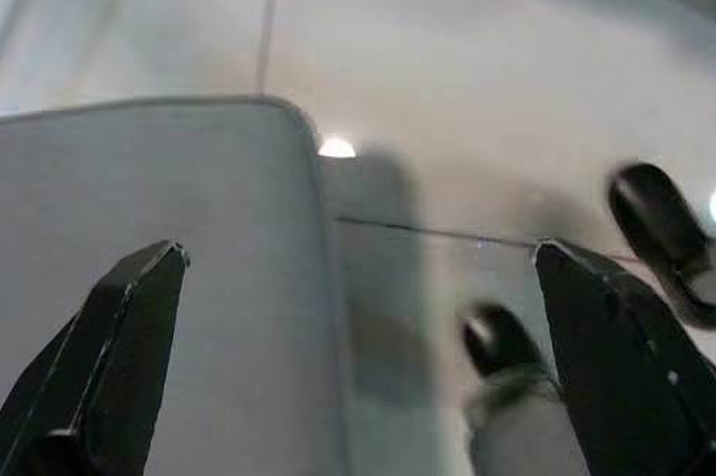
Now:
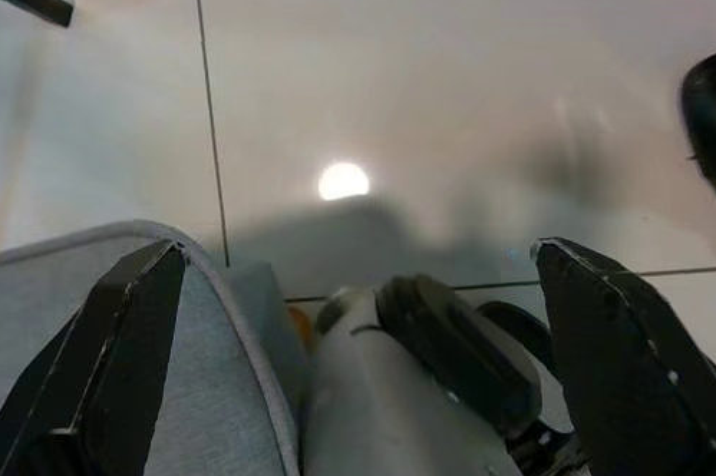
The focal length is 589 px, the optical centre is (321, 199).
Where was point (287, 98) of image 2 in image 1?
[323, 54]
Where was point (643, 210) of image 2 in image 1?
[572, 212]
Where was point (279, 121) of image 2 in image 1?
[312, 70]
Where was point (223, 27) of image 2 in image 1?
out of view
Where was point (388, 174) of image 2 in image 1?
[385, 134]
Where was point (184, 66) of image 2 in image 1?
[248, 7]
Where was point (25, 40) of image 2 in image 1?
out of view
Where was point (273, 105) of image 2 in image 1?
[311, 56]
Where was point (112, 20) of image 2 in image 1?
out of view
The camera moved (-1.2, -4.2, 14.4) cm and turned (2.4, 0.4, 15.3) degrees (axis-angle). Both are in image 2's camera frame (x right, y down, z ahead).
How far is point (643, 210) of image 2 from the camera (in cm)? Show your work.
Same point in image 1: (572, 212)
Lens distortion: small
With the camera's turn undone = (572, 212) rotated by (-2.4, -0.4, -15.3) degrees = (565, 170)
Disparity in x = 565 - 643 = -78 px
Pixels from centre = 565 - 321 = 244 px
Depth = (focal length * move right - pixels from centre * move ahead) / disparity = (589 * (-1.2) - 244 * 14.4) / (-78) = (-706.8 - 3513.6) / (-78) = -4220.4 / (-78) = 54.1 cm
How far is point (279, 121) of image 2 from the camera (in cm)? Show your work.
Same point in image 1: (312, 70)
Lens distortion: small
With the camera's turn undone = (312, 70) rotated by (-2.4, -0.4, -15.3) degrees = (278, 103)
Disparity in y = 103 - 121 = -18 px
Pixels from centre = 103 - 199 = -96 px
Depth = (focal length * move down - pixels from centre * move ahead) / disparity = (589 * (-4.2) - (-96) * 14.4) / (-18) = (-2473.8 - (-1382.4)) / (-18) = -1091.4 / (-18) = 60.6 cm
